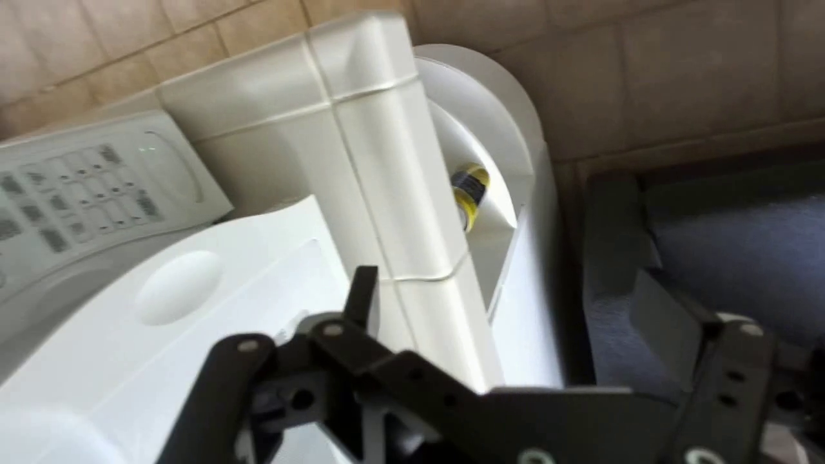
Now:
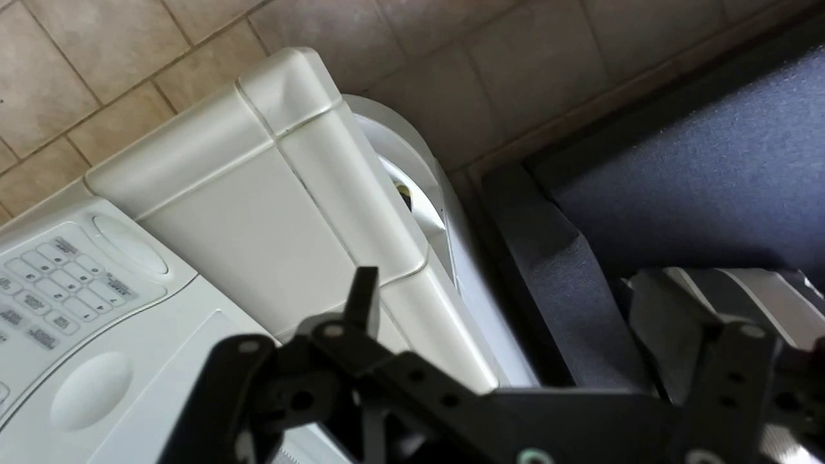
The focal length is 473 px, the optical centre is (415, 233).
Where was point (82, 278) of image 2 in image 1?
[114, 190]
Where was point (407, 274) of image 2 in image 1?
[429, 278]
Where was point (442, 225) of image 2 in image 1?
[513, 223]
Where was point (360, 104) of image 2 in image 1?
[478, 66]
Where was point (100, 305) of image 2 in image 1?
[122, 220]
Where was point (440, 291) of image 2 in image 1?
[458, 304]
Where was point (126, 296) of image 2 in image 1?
[152, 216]
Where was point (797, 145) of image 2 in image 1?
out of view
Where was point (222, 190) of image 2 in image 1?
[273, 137]
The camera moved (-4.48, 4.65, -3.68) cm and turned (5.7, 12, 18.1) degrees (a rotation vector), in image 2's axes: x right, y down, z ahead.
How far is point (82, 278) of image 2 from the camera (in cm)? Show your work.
Same point in image 1: (114, 190)
Lens distortion: small
Without the rotation = (114, 190) rotated by (-5.7, -12, -18.1) degrees = (-41, 364)
Shift in x = -41 - 82 = -123 px
Pixels from centre = -41 - 415 = -456 px
Depth = (focal length * move right - pixels from centre * move ahead) / shift = (473 * (-4.48) - (-456) * (-3.68)) / (-123) = (-2119.04 - 1678.08) / (-123) = -3797.12 / (-123) = 30.9 cm
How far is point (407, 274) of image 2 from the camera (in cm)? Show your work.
Same point in image 1: (429, 278)
Lens distortion: small
Without the rotation = (429, 278) rotated by (-5.7, -12, -18.1) degrees = (351, 335)
Shift in y = 335 - 274 = 61 px
Pixels from centre = 335 - 233 = 102 px
Depth = (focal length * move down - pixels from centre * move ahead) / shift = (473 * 4.65 - 102 * (-3.68)) / 61 = (2199.45 - (-375.36)) / 61 = 2574.81 / 61 = 42.2 cm
